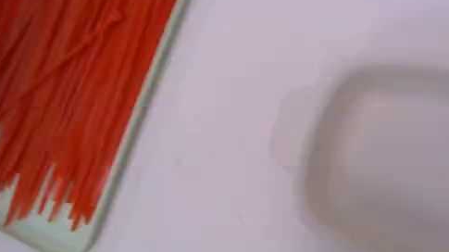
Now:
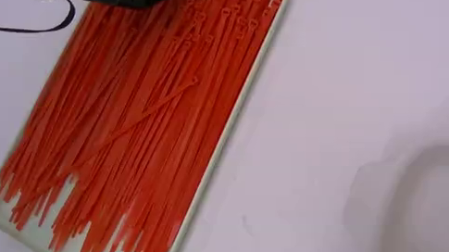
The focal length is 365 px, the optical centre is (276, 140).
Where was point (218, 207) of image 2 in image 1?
[151, 149]
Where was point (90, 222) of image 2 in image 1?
[18, 175]
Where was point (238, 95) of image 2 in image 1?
[165, 29]
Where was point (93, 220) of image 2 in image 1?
[21, 173]
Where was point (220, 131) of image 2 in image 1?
[148, 68]
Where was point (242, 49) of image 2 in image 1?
out of view
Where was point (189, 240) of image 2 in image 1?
[122, 184]
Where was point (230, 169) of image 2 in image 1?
[161, 108]
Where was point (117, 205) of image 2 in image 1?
[44, 154]
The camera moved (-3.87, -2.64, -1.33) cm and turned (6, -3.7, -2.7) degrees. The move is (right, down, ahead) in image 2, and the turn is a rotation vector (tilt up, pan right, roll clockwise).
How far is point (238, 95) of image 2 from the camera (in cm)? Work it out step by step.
Same point in image 1: (165, 29)
Lens distortion: small
With the camera's turn undone = (165, 29) rotated by (-6, 3.7, 2.7) degrees = (197, 67)
Disparity in x = 197 − 238 = -41 px
Pixels from centre = 197 − 276 = -79 px
Depth = (focal length × move right − pixels from centre × move ahead) ÷ disparity = (365 × (-3.87) − (-79) × (-1.33)) ÷ (-41) = (-1412.55 − 105.07) ÷ (-41) = -1517.62 ÷ (-41) = 37.0 cm
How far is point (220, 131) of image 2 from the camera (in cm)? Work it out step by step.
Same point in image 1: (148, 68)
Lens distortion: small
With the camera's turn undone = (148, 68) rotated by (-6, 3.7, 2.7) degrees = (178, 103)
Disparity in x = 178 − 220 = -42 px
Pixels from centre = 178 − 276 = -98 px
Depth = (focal length × move right − pixels from centre × move ahead) ÷ disparity = (365 × (-3.87) − (-98) × (-1.33)) ÷ (-42) = (-1412.55 − 130.34) ÷ (-42) = -1542.89 ÷ (-42) = 36.7 cm
